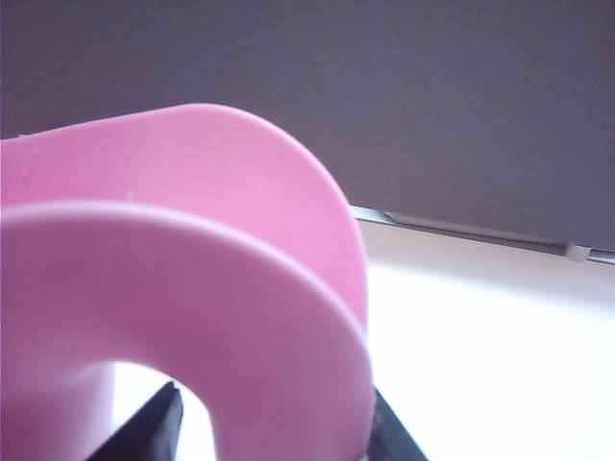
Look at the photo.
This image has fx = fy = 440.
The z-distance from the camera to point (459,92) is 0.449 meters.
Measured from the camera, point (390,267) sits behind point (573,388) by 0.134 meters.
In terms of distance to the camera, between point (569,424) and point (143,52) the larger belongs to point (143,52).
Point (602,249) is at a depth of 0.511 meters.
